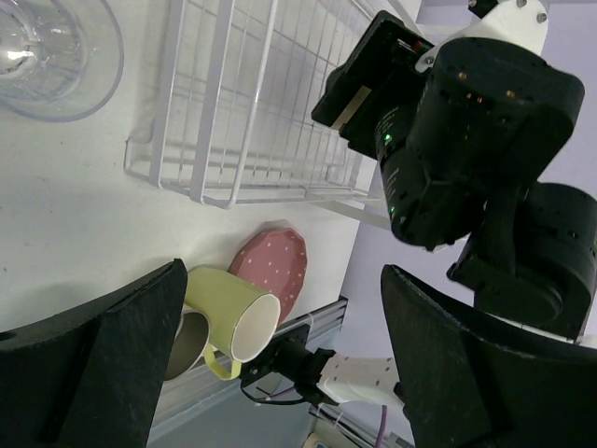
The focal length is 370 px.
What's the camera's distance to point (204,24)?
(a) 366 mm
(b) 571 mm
a
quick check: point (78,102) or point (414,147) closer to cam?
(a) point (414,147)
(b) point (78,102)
a
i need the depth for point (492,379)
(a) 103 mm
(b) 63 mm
b
